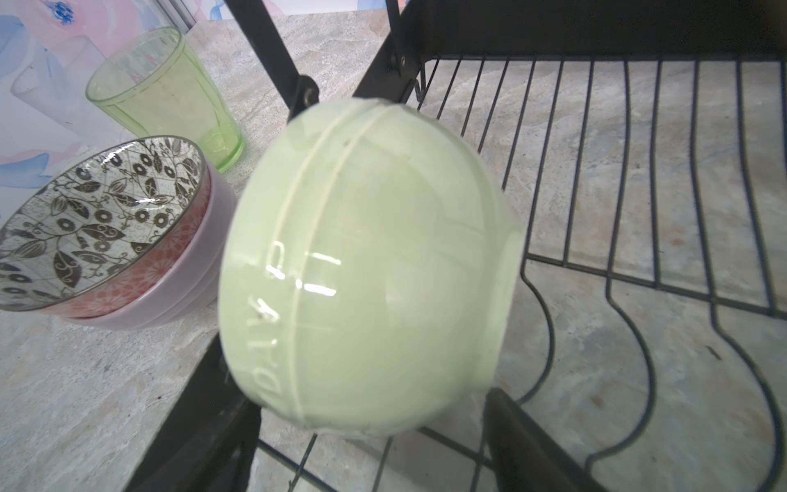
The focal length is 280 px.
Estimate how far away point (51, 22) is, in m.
0.381
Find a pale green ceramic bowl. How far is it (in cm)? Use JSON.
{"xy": [370, 267], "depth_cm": 5.9}
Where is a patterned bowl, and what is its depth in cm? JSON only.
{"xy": [91, 241], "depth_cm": 18.6}
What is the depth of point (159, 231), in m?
0.203
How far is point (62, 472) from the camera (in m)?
0.179
